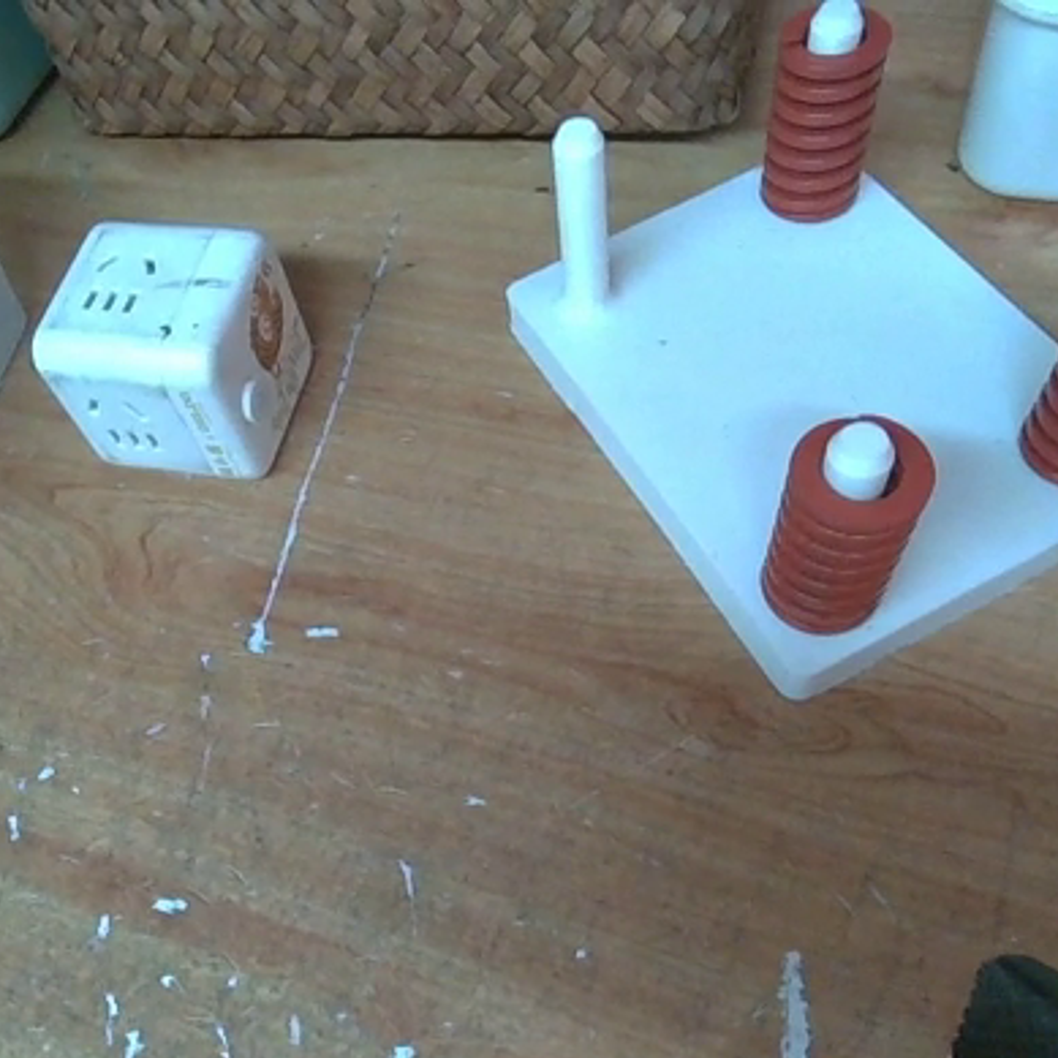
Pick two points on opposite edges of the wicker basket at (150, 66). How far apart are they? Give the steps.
Real span ≈ 25.2 cm
Edge pixels: (58, 67), (749, 67)
Span in the image = 749 − 58 = 691 px
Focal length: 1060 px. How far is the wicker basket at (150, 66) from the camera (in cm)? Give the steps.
Depth = focal length × real span / span in the image = 1060 × 25.2 / 691 = 38.7 cm
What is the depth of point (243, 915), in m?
0.27
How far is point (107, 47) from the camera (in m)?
0.38
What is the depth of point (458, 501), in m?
0.32
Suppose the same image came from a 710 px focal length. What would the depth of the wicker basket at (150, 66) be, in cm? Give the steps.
Depth = focal length × real span / span in the image = 710 × 25.2 / 691 = 25.9 cm
